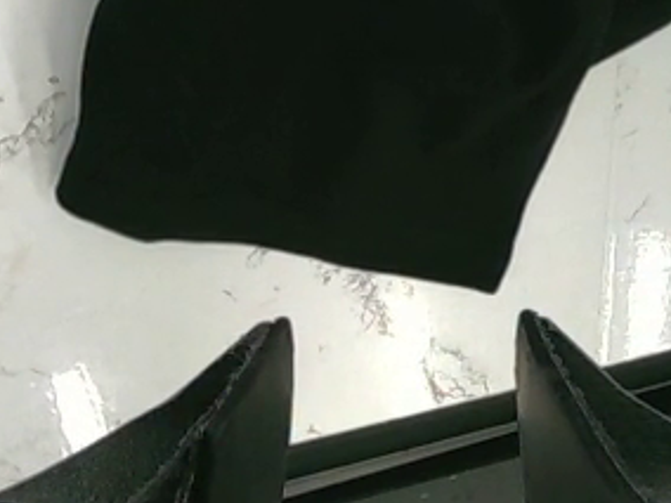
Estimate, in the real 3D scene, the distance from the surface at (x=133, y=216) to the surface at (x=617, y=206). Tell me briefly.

Around 18.3 cm.

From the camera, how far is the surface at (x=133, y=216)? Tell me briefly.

Maybe 29.7 cm.

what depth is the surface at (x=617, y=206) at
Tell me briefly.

35.5 cm from the camera.

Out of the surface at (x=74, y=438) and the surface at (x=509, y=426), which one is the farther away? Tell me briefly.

Looks like the surface at (x=509, y=426).

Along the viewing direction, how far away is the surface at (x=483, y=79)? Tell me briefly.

That's 26.3 cm.

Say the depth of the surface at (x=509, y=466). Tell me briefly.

Depth: 41.7 cm.

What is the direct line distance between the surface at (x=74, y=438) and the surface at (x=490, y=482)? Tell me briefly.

It comes to 18.3 cm.

